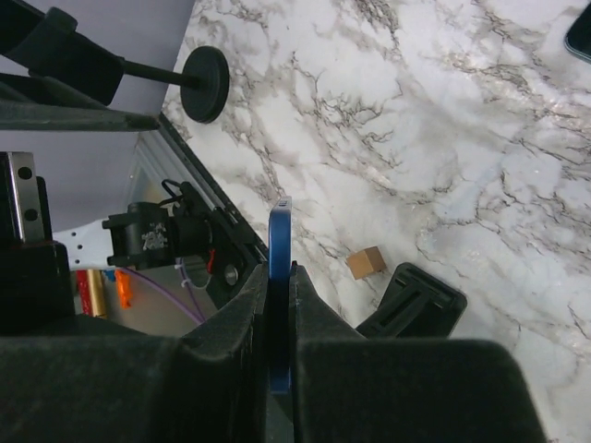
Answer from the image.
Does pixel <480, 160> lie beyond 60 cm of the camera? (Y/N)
N
